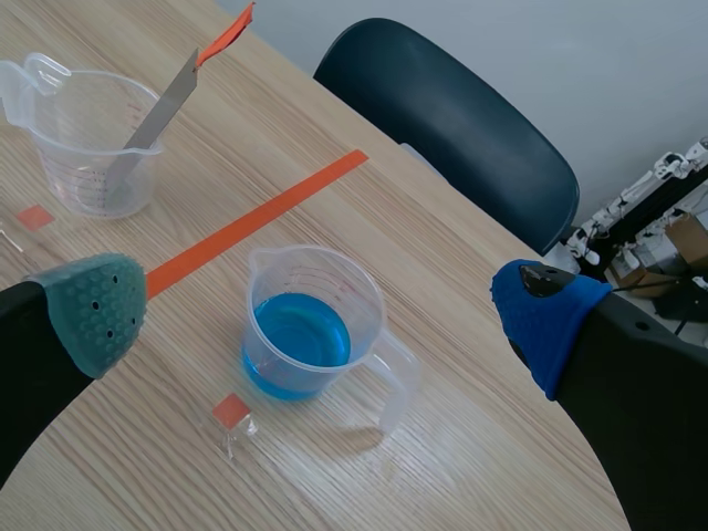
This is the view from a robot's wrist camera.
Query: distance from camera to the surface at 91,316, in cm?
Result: ~8.9 centimetres.
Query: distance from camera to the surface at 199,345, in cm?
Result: ~32.3 centimetres.
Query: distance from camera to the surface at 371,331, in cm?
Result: ~29.9 centimetres.
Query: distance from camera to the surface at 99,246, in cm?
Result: ~33.9 centimetres.
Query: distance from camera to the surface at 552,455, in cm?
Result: ~37.8 centimetres.
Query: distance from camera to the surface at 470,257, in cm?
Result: ~49.1 centimetres.
